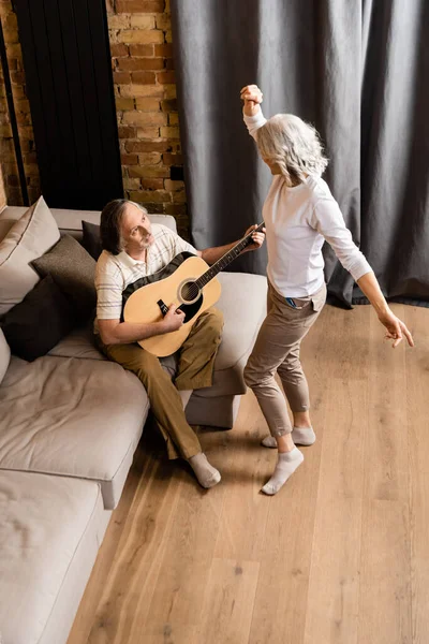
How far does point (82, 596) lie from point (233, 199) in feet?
6.93

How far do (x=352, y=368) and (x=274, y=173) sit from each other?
1305mm

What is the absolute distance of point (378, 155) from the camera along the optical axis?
335 centimetres

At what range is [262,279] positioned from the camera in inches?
122

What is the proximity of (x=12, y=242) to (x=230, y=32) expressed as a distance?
1408 mm

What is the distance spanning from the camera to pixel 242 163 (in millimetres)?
3428

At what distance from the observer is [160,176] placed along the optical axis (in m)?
3.59

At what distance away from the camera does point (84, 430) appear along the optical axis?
226 centimetres

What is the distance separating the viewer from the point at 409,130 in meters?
3.33

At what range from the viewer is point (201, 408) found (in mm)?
2789

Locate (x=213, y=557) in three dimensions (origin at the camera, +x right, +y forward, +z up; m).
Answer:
(0.00, 2.31, -0.79)

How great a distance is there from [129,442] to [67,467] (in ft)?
0.73

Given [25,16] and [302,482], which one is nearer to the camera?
[302,482]

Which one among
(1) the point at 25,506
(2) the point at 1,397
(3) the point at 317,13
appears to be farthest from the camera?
(3) the point at 317,13

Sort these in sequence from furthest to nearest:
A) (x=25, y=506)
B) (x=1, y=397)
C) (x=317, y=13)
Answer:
(x=317, y=13) > (x=1, y=397) > (x=25, y=506)

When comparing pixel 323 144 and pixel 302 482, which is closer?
pixel 302 482

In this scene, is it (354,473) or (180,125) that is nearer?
(354,473)

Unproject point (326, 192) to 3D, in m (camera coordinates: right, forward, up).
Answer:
(0.34, 2.11, 0.40)

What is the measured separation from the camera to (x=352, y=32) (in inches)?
121

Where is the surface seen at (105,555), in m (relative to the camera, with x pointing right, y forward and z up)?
(-0.37, 2.34, -0.79)

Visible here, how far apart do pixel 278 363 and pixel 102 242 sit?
76 centimetres

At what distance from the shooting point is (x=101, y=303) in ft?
8.03

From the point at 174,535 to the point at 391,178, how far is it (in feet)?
6.73
